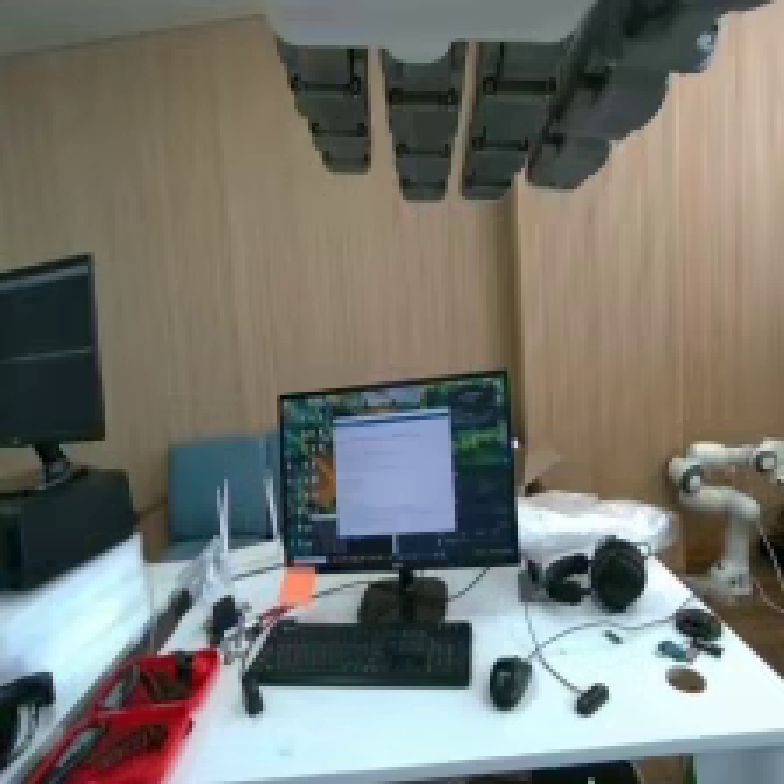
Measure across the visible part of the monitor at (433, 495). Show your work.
Real size: about 52.5 cm
Opposite edges: (286, 504), (513, 491)
Apparent size = sqrt((513 - 286)^2 + (504 - 491)^2) = 227 px
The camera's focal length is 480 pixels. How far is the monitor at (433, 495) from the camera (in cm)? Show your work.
Distance = focal length * real size / apparent size = 480 * 52.5 / 227 = 111.0 cm
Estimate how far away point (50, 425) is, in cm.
115.6
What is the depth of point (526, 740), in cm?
74.1
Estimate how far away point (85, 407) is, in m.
1.127
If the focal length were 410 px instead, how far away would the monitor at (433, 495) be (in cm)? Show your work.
Distance = focal length * real size / apparent size = 410 * 52.5 / 227 = 94.8 cm
